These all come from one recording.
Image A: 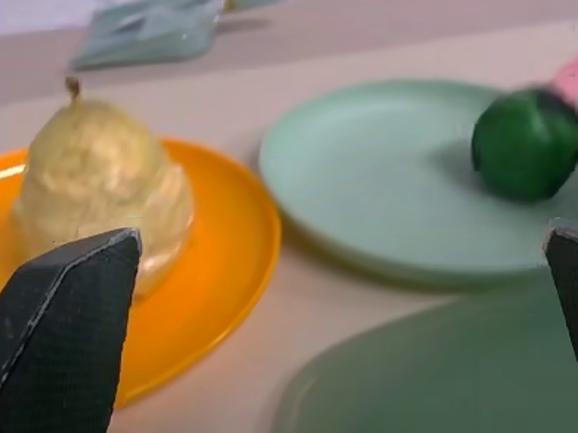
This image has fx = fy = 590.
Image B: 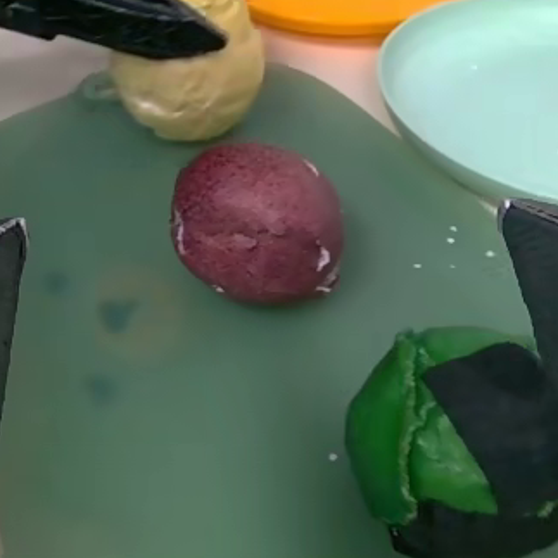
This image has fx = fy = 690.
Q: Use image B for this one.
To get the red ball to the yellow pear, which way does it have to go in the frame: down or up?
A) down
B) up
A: B)
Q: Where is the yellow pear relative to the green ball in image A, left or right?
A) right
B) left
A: B)
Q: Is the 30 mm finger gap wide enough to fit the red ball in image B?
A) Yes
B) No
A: B)
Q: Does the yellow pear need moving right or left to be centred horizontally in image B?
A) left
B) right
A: B)
